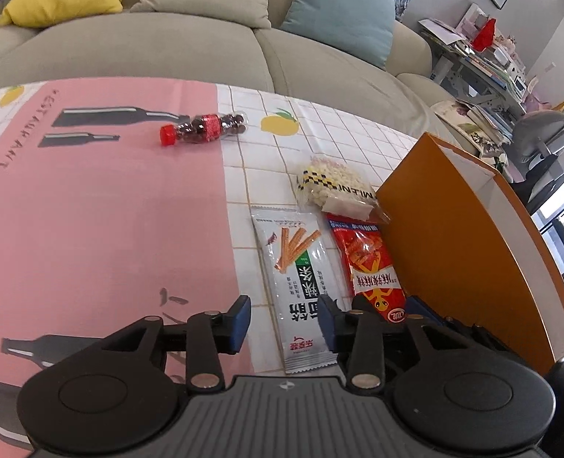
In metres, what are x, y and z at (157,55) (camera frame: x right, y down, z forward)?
(-0.224, -0.313, 0.383)

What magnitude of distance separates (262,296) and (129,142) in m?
0.201

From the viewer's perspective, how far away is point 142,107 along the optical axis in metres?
0.278

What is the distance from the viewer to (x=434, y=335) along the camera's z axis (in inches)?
3.08

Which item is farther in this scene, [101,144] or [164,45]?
[164,45]

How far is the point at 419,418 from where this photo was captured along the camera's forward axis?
4.2 cm

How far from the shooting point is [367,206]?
0.261 meters

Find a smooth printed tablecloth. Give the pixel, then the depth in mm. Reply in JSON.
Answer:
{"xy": [113, 226], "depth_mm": 181}

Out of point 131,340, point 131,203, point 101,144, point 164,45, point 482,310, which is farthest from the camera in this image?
point 164,45

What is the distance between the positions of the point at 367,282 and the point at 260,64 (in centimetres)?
50.2

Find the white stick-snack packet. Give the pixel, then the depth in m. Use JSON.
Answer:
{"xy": [303, 285], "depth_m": 0.210}

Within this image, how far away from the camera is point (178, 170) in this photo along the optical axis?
0.238m

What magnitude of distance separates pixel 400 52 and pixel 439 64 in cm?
35.5

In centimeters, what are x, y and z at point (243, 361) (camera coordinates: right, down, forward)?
(-2.5, 8.5, 16.0)

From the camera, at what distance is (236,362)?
15.9cm

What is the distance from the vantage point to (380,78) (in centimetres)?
74.6

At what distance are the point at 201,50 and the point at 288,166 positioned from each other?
35.9 cm

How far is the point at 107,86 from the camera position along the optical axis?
28.7 cm

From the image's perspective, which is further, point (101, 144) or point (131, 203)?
point (101, 144)
